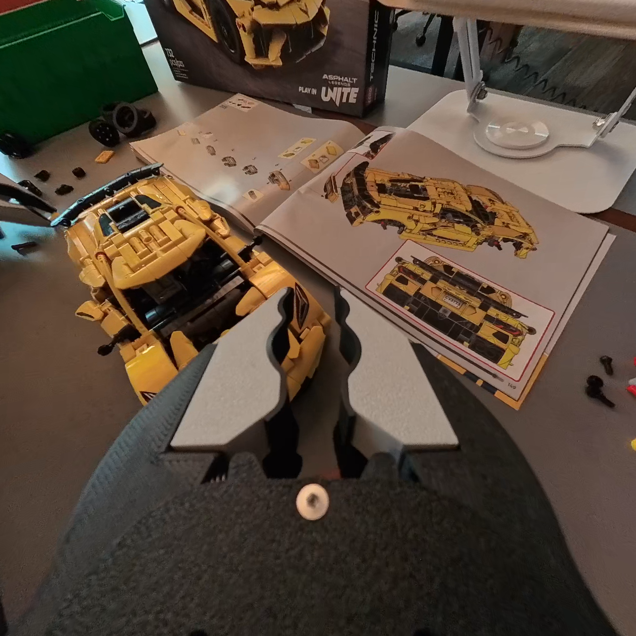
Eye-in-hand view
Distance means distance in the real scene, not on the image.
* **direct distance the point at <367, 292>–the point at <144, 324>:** 16.7 cm.
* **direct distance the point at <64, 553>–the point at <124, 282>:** 16.3 cm.
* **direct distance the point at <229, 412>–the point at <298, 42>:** 45.1 cm.
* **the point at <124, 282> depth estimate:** 17.3 cm.
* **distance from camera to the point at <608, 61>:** 163.5 cm.
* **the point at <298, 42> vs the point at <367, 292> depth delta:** 10.8 cm.
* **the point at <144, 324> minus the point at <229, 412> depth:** 11.1 cm.
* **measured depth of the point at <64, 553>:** 4.6 cm.
